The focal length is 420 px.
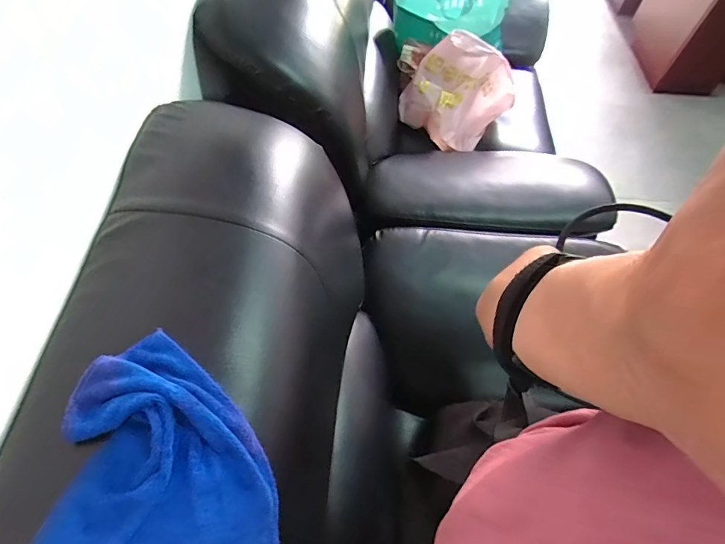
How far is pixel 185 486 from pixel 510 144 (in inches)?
52.50

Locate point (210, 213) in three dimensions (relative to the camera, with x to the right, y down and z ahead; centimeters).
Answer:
(-17.2, -6.6, 47.4)

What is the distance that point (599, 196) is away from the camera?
107.6 cm

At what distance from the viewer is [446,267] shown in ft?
3.051

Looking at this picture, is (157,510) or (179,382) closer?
(157,510)

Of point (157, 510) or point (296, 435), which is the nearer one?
point (157, 510)

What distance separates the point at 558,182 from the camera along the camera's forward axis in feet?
3.579

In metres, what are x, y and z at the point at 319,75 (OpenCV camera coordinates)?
(-0.078, -0.362, 0.772)

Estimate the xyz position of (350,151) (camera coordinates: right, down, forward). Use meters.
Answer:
(-0.025, -0.258, 0.894)

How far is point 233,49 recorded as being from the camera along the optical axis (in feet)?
2.300

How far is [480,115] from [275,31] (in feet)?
2.480

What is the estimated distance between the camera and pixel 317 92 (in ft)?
2.522

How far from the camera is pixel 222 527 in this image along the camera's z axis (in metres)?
0.337

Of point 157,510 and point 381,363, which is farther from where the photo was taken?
point 381,363

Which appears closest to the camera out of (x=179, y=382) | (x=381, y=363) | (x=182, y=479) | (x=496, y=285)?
(x=496, y=285)

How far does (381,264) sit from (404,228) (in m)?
0.099

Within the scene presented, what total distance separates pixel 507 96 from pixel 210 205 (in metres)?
1.092

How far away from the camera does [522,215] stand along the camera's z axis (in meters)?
1.000

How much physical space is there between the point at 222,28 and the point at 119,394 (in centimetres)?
62.2

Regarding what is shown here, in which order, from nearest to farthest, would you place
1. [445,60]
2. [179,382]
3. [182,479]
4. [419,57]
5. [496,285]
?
[496,285] < [182,479] < [179,382] < [445,60] < [419,57]

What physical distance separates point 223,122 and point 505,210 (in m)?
0.682

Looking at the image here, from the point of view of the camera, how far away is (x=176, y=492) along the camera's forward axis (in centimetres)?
32.8

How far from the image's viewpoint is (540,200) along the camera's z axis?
1.014m
